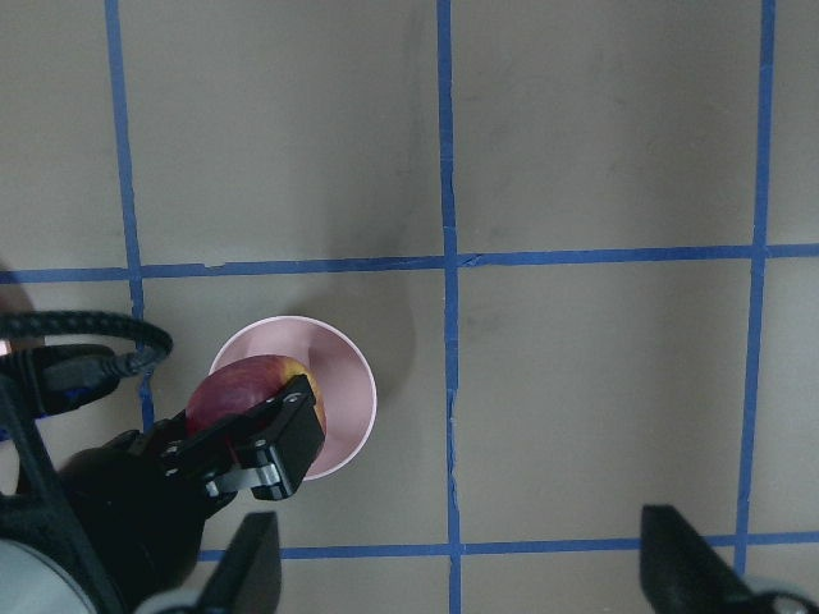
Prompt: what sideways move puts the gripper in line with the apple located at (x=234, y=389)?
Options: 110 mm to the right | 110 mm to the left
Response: 110 mm to the left

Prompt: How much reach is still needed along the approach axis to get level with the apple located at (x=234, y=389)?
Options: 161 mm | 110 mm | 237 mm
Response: 161 mm

